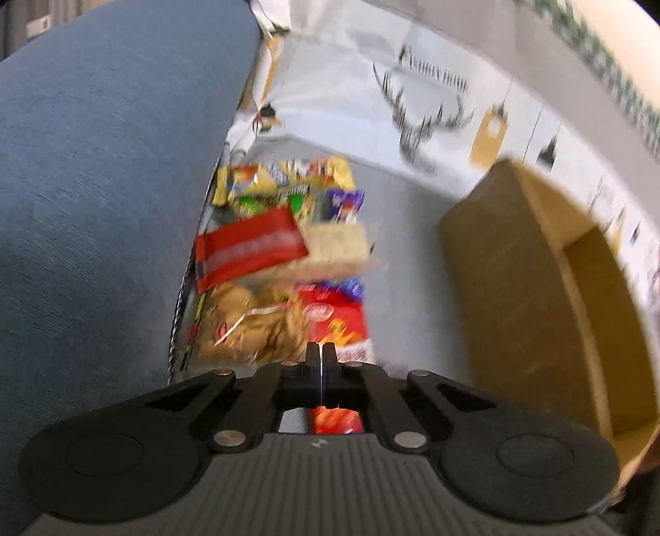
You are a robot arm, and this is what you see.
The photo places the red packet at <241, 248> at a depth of 20.7 cm.
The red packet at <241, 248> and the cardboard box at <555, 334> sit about 24.5 cm from each other.
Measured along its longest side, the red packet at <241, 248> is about 7.7 cm.
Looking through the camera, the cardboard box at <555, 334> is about 18.3 cm away.
